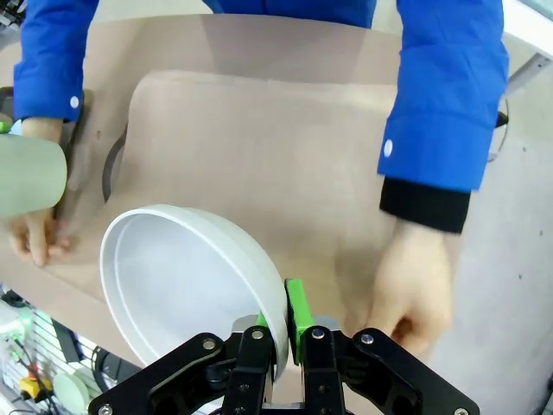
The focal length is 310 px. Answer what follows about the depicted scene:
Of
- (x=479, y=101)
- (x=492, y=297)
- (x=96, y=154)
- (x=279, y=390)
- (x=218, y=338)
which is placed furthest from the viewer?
(x=492, y=297)

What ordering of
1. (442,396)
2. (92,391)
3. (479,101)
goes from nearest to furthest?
(442,396), (479,101), (92,391)

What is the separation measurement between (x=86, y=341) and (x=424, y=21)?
859 millimetres

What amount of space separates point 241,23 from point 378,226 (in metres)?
0.371

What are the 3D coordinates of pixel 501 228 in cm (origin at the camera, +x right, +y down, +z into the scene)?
(100.3, 6.7, 118.3)

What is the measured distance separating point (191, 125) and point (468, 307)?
135.4cm

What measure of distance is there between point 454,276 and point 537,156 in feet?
4.389

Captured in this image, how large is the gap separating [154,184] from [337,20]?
0.386 meters

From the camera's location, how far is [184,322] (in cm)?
17.9

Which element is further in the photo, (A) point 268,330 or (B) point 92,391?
(B) point 92,391

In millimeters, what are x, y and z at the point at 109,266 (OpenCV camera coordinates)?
(-96, 29, 156)

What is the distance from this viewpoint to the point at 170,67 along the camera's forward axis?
0.447 m

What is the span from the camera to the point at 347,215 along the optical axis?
392mm

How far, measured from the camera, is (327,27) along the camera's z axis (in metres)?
0.411

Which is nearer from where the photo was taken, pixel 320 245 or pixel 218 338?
pixel 218 338

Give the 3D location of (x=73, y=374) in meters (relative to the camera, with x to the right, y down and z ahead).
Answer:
(-0.533, 0.414, 0.608)

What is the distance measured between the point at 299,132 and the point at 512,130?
1367 millimetres

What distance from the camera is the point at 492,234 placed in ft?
3.903

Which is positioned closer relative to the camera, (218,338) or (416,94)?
(218,338)

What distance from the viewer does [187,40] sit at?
0.446m

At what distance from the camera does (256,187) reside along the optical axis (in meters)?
0.411

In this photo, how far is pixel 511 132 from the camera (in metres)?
1.181

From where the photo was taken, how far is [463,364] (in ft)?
3.867
